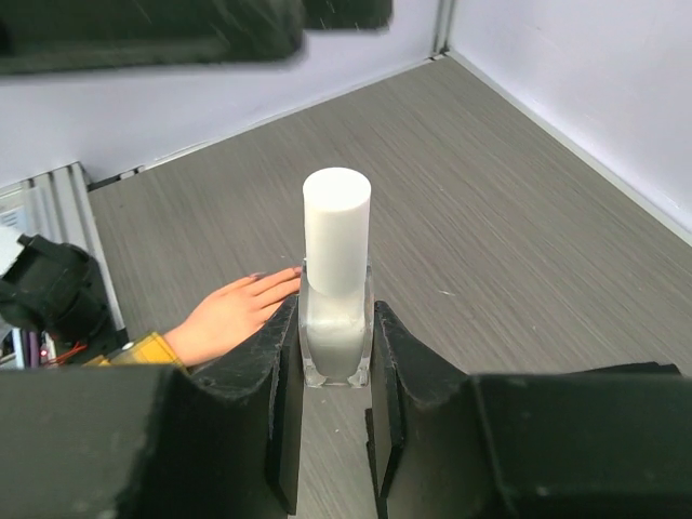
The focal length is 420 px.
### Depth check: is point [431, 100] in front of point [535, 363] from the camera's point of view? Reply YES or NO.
NO

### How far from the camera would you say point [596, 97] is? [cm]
About 63.7 cm

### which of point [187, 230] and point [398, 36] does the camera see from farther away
Point [398, 36]

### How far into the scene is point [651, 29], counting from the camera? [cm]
About 53.2 cm

